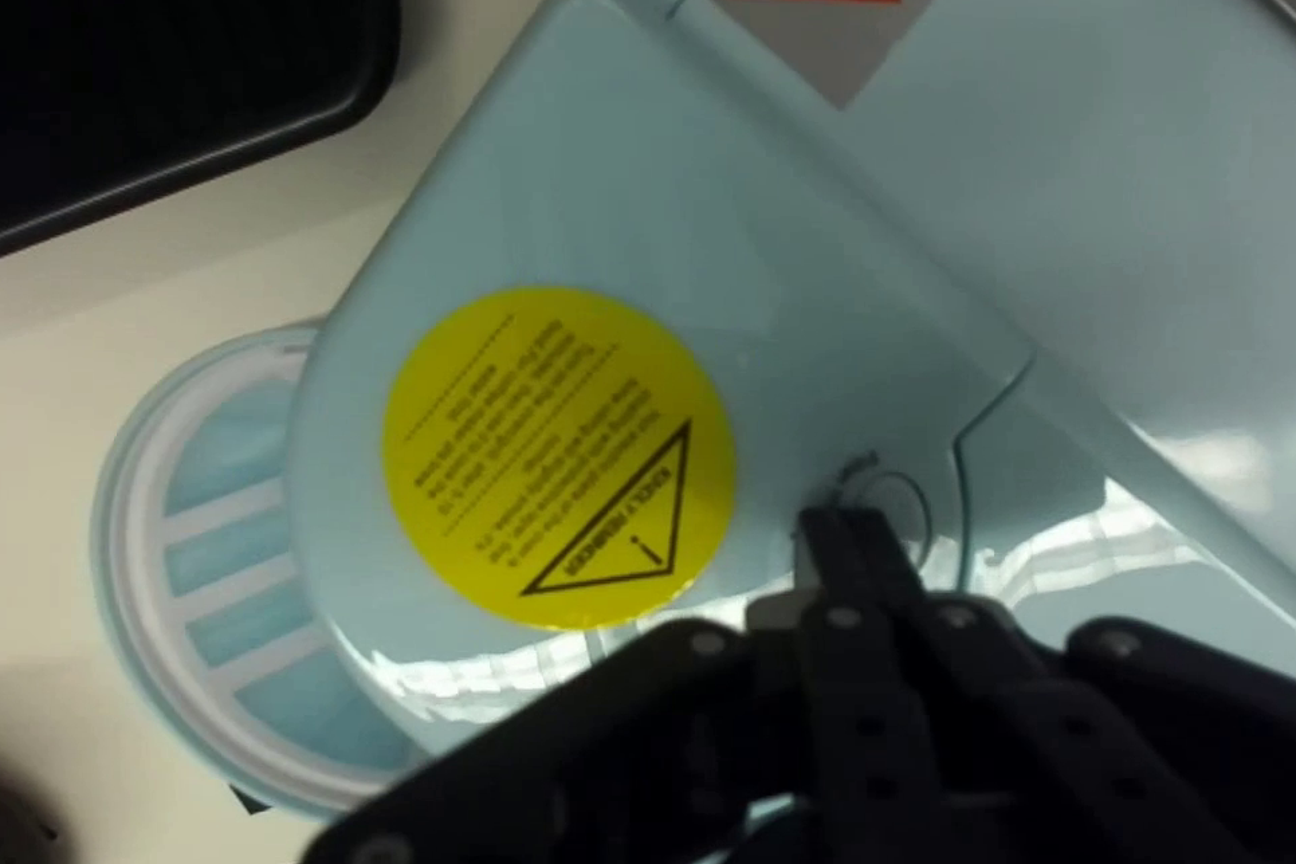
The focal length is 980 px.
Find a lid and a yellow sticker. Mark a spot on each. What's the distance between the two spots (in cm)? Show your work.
Lid: pixel (230, 659), depth ≈ 23.0 cm
Yellow sticker: pixel (558, 444), depth ≈ 17.5 cm
Difference in the image plane ≈ 9.6 cm
Depth difference = 23.0 − 17.5 = 5.5 cm
Total distance = √(difference in the image plane² + depth difference²) = √(9.6² + 5.5²) = 11.1 cm
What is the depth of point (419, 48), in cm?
35.7
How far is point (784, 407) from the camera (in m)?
0.167
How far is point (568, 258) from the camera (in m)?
0.165
